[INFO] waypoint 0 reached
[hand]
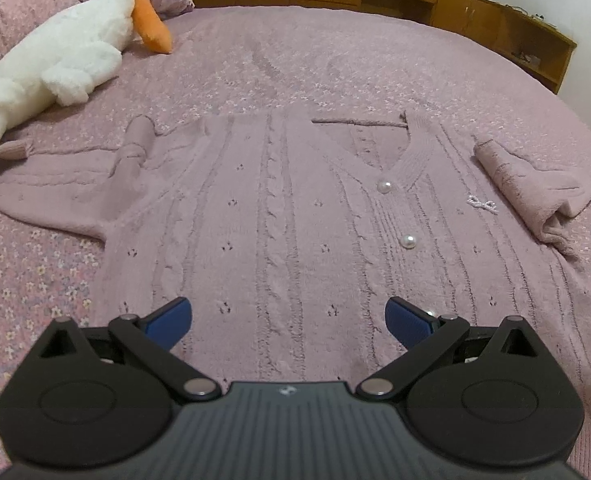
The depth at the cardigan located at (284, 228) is 0.232 m.
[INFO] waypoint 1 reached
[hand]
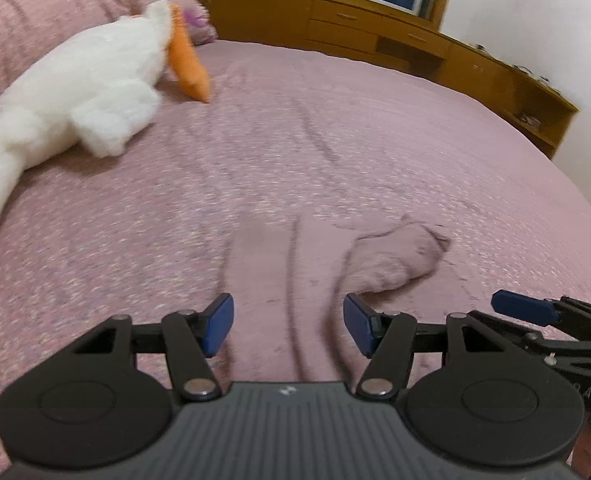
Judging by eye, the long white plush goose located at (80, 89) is 0.323 m from the camera.
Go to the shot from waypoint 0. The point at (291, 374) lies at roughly 0.164 m from the camera.
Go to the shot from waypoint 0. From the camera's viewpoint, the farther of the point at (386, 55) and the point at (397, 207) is the point at (386, 55).
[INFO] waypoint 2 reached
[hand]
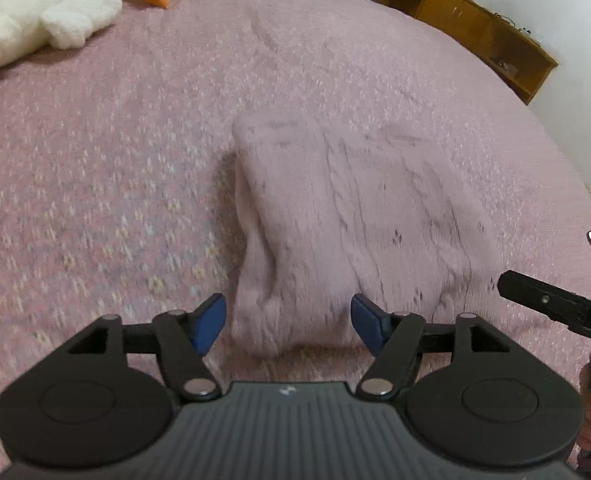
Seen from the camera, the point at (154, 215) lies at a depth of 0.212 m.
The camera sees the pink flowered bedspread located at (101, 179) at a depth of 0.219 m.
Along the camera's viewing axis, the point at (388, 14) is 1.029 m out.
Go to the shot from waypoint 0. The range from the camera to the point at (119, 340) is 0.073 m.
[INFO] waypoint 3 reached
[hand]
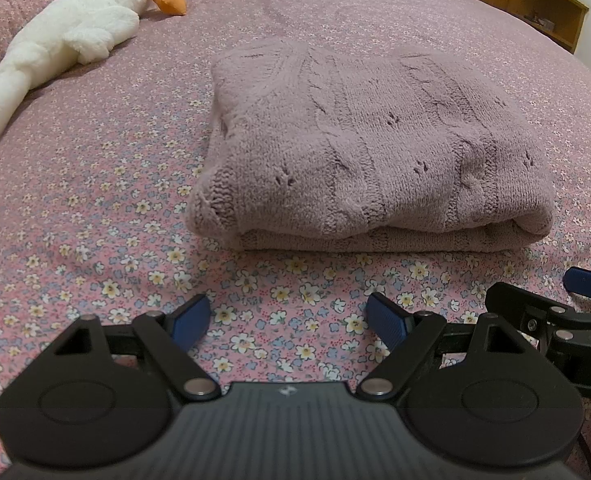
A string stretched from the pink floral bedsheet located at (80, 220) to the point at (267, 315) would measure 0.155 m.
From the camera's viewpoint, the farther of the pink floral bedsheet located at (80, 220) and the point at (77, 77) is the point at (77, 77).
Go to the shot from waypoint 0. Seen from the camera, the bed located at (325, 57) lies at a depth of 0.542 m.
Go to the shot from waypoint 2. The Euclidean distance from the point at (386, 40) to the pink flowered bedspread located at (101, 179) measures 0.799 m.
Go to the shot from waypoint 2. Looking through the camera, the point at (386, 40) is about 0.678 m away.
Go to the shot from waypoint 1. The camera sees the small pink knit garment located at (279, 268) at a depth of 0.290 m.
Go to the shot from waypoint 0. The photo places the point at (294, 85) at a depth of 0.434 m.
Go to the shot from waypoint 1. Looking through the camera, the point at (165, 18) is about 0.499 m away.
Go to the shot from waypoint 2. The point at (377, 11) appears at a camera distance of 0.987 m.
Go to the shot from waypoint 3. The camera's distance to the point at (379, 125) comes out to 0.156 m.
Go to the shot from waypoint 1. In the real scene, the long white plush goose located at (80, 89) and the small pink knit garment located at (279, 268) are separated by 0.394 m, point to point.
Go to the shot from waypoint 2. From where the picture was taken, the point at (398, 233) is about 0.199 m away.
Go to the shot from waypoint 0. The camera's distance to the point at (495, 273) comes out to 0.214 m.
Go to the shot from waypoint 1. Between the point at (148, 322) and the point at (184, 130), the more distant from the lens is the point at (184, 130).
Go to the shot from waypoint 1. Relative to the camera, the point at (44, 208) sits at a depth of 0.290 m.
